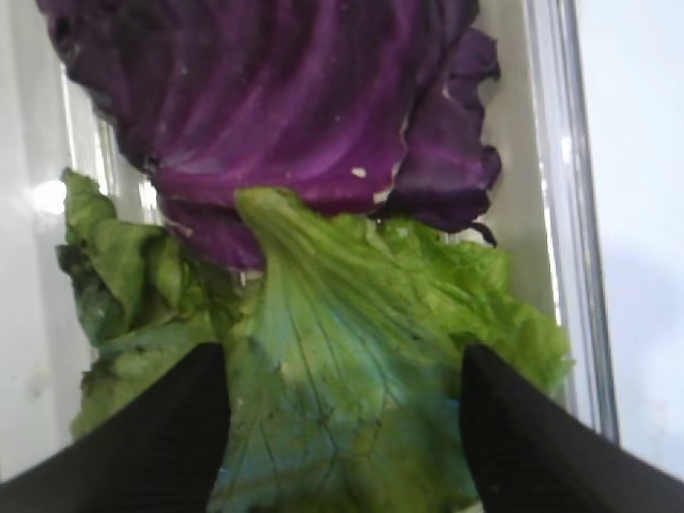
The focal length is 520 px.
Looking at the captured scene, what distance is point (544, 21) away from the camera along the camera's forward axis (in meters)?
0.142

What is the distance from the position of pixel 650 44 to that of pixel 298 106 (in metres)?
0.133

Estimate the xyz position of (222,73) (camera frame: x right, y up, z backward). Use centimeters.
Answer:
(-2.8, 3.9, -12.2)

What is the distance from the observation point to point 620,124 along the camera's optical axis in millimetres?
176

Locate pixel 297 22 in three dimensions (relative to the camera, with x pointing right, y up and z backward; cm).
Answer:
(-1.1, 5.0, -12.0)

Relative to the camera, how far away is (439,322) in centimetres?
13.3

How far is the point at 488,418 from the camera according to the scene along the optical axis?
99 mm

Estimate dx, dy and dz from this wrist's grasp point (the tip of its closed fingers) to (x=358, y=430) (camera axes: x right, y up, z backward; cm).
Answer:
(0.4, -1.5, -1.3)

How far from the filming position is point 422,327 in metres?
0.127

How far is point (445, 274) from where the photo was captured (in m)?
0.148

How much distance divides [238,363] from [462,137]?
80 mm

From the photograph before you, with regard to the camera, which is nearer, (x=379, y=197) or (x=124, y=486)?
(x=124, y=486)

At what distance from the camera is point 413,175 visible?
5.19 inches

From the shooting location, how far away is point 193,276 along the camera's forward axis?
137mm

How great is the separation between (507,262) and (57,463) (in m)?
0.116

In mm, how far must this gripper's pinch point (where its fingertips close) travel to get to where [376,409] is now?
20

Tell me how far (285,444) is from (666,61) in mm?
173

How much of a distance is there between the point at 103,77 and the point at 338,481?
112mm

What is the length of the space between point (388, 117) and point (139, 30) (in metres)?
0.061

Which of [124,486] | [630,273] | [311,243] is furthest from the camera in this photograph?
[630,273]

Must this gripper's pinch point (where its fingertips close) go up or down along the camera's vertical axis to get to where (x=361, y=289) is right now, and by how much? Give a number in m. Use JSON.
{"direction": "up", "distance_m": 0.022}

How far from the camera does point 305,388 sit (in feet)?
0.424

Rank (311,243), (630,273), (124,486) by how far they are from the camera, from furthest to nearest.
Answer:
1. (630,273)
2. (311,243)
3. (124,486)

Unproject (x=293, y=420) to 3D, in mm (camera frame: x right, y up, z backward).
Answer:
(-13, -44, -129)

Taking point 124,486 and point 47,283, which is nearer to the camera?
point 124,486

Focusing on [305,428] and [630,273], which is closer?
[305,428]

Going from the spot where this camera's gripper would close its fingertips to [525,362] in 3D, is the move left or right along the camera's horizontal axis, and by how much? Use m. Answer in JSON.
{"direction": "right", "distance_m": 0.046}
